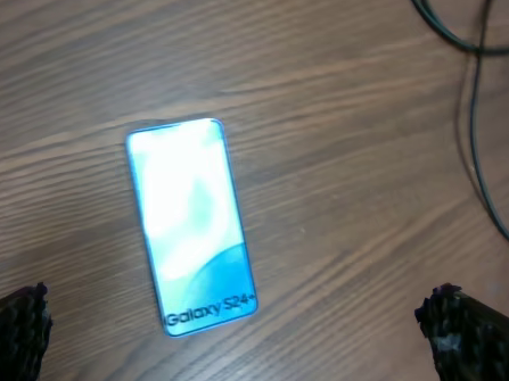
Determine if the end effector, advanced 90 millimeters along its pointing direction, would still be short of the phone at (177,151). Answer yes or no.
Yes
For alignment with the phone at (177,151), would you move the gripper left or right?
Left
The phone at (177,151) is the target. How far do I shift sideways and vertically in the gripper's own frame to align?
37 millimeters to the left and 37 millimeters down
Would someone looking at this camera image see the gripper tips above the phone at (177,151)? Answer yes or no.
No
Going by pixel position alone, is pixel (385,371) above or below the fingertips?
Below
